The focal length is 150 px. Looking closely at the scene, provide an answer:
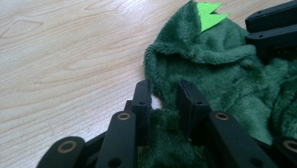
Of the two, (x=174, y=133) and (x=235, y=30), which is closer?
(x=174, y=133)

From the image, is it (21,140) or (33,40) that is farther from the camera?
(33,40)

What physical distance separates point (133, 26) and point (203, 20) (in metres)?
0.06

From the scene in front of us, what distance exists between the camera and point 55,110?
10.1 centimetres

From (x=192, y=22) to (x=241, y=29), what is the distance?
42 millimetres

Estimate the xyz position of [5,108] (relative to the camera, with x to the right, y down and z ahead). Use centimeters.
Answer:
(-9.3, 1.6, 9.8)

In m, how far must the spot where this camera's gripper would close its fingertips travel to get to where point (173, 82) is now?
0.02

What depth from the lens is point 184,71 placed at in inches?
4.13

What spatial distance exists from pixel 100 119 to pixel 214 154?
0.238 feet

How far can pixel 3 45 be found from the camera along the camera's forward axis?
0.11 metres

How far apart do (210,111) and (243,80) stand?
5.2 cm

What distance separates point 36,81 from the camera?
0.11 m

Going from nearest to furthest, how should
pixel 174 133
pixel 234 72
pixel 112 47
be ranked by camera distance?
pixel 174 133 → pixel 234 72 → pixel 112 47

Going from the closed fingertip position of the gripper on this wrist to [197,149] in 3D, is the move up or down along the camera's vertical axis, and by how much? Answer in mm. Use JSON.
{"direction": "down", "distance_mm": 27}

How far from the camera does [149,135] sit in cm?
7.6

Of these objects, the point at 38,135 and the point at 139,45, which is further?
the point at 139,45

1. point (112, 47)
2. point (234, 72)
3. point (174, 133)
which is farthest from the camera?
point (112, 47)

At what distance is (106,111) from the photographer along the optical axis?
0.346 ft

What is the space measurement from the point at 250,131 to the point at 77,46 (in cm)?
13.5

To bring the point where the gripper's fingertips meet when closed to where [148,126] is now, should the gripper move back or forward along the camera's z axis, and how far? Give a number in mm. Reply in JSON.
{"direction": "back", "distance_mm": 39}

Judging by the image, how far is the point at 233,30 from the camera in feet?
0.39

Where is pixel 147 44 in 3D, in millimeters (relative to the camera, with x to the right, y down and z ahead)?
(-1, -34, 131)

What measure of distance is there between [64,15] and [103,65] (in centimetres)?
6.2

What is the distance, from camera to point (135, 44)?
13.0cm

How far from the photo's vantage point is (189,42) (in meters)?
0.10

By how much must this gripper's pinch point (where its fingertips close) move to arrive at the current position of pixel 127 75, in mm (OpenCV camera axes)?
(-26, -14, 4)

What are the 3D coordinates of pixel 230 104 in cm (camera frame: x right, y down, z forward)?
(5.1, 1.2, 9.5)
